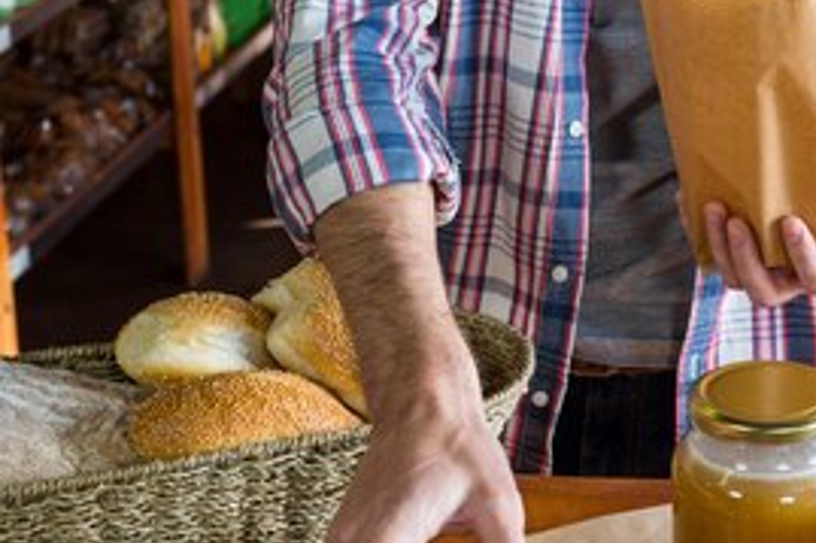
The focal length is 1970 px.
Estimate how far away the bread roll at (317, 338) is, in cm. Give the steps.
Edge pixels: (308, 258), (363, 419)
Actual span: about 13.2 cm
Span in pixels = sqrt((363 - 308)^2 + (419 - 258)^2) = 170 px
Depth = focal length * actual span / span in pixels = 1970 * 13.2 / 170 = 153.0 cm
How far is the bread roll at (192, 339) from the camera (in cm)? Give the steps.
Edge pixels: (114, 346), (269, 322)
Actual span: about 12.4 cm
Span in pixels = sqrt((269 - 114)^2 + (346 - 322)^2) = 157 px
Depth = focal length * actual span / span in pixels = 1970 * 12.4 / 157 = 155.6 cm
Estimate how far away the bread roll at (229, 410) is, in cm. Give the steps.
Edge pixels: (131, 450), (357, 414)
Actual span: about 16.3 cm
Span in pixels = sqrt((357 - 131)^2 + (450 - 414)^2) = 229 px
Depth = focal length * actual span / span in pixels = 1970 * 16.3 / 229 = 140.2 cm
